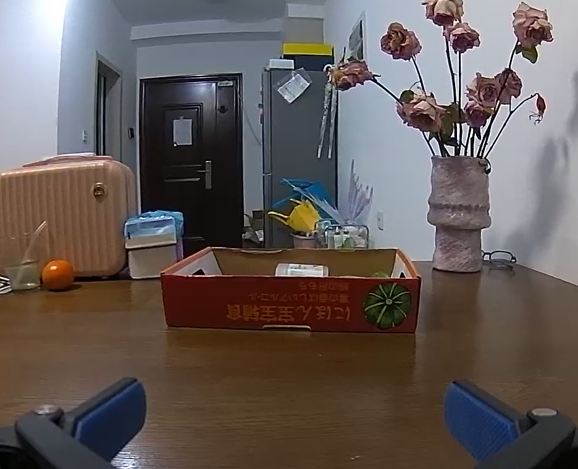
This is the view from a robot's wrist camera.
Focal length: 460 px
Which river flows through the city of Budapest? The Danube flows through Budapest.
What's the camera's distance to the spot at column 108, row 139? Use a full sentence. In this image, the depth of the spot at column 108, row 139 is roughly 4.23 metres.
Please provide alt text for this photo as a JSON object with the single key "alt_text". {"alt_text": "A shallow red cardboard box on a dark wooden table, with a pink suitcase to the left, a vase of dried roses to the right and a dark door in the background."}
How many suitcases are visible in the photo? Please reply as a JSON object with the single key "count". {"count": 1}
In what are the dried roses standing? In a textured, pale pinkish vase.
